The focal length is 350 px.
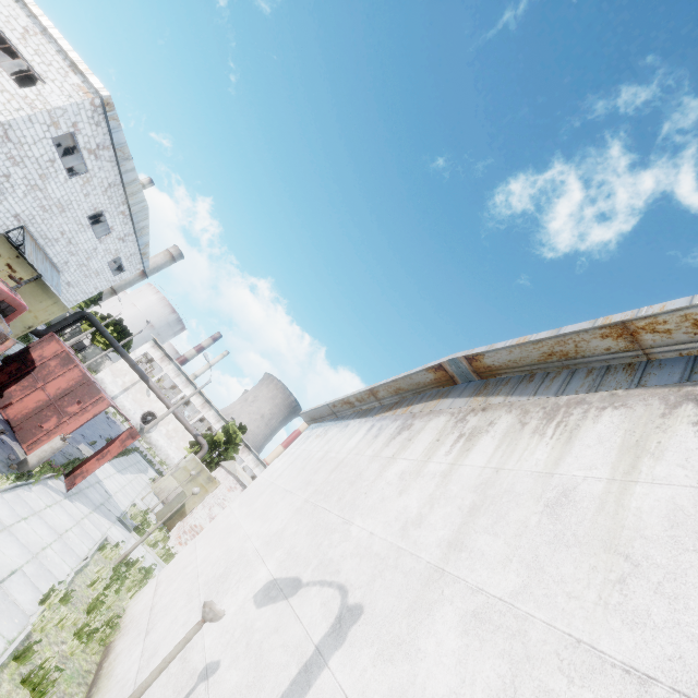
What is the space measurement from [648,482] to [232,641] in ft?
18.5

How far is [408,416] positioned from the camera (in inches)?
304

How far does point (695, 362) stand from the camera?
11.9ft

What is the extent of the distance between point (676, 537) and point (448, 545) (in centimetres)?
200

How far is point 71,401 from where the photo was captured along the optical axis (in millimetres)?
14367

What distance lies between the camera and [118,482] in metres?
21.2

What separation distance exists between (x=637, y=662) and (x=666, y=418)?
2154 millimetres

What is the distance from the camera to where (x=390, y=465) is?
20.8 feet

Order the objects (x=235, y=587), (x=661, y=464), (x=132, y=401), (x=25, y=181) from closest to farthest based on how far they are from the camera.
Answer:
1. (x=661, y=464)
2. (x=235, y=587)
3. (x=25, y=181)
4. (x=132, y=401)

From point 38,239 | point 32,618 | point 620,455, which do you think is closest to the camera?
point 620,455

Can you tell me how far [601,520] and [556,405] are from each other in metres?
1.89

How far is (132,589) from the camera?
38.1 feet

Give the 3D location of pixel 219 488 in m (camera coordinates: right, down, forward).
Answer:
(-8.50, 9.15, 22.95)

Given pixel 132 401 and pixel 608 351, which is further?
pixel 132 401

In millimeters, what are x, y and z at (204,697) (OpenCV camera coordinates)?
(-1847, 4454, 4461)

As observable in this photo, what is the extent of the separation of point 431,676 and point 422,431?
4.03 m

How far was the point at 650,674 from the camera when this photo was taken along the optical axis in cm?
199

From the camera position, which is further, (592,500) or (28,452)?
(28,452)

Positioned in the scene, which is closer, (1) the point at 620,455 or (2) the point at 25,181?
(1) the point at 620,455

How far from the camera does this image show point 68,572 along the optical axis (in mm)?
9648

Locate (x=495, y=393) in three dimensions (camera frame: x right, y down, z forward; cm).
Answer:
(249, 75, 593)

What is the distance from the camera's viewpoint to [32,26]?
1544 centimetres

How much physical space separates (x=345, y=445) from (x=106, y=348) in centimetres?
7782
